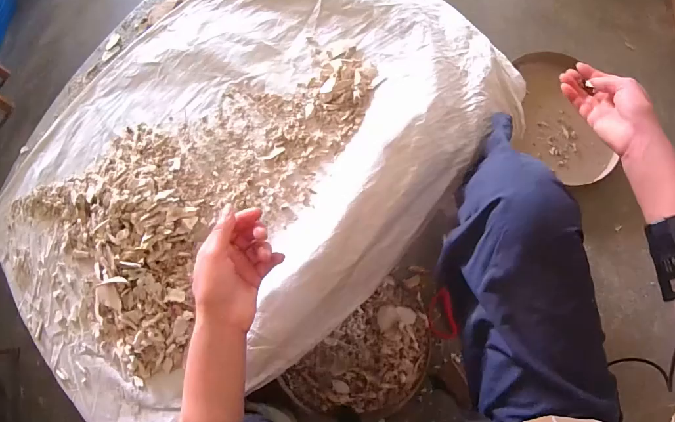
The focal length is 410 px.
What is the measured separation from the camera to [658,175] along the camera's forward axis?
0.914 ft

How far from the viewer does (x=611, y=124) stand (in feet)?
1.07

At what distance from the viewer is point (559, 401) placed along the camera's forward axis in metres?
0.33

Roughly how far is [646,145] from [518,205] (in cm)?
14.0

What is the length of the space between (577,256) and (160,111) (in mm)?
575

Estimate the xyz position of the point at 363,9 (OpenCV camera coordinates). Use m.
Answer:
(0.026, -0.282, 0.515)

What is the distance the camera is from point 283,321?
46.3cm

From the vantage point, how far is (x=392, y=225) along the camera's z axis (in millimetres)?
476

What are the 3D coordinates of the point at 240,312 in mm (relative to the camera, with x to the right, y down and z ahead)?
(-89, 89, 347)

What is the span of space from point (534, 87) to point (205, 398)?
2.628 ft

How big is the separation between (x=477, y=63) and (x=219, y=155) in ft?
1.16

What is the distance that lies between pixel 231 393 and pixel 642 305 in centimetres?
81.7

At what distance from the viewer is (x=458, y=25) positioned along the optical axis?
0.48 meters

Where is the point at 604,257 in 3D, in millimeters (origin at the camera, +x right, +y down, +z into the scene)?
(537, 88, 687)

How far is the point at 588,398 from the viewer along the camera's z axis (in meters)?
0.32

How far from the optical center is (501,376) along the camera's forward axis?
381 mm

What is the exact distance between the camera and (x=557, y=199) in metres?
0.31
